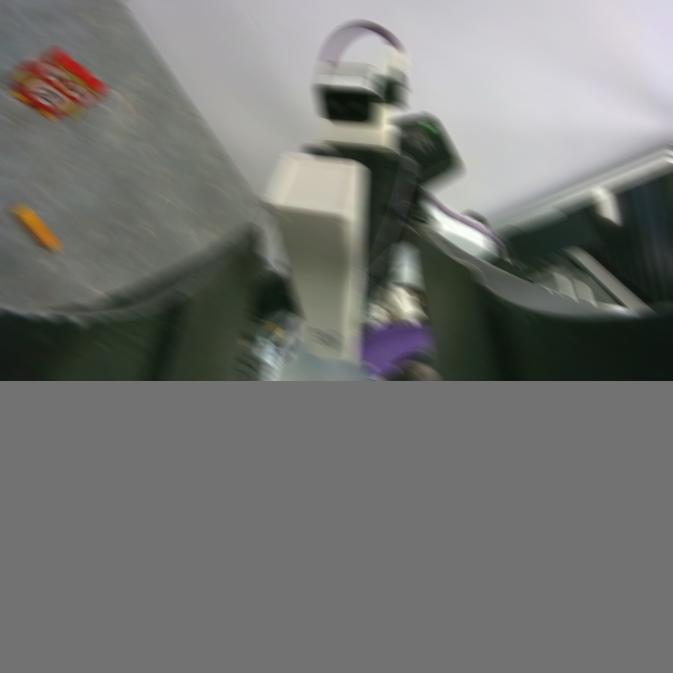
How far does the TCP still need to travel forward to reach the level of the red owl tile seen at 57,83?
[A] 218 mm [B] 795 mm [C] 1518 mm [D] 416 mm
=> [A]
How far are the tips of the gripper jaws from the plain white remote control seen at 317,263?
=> 20 mm
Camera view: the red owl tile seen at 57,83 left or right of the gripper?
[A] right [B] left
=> [B]
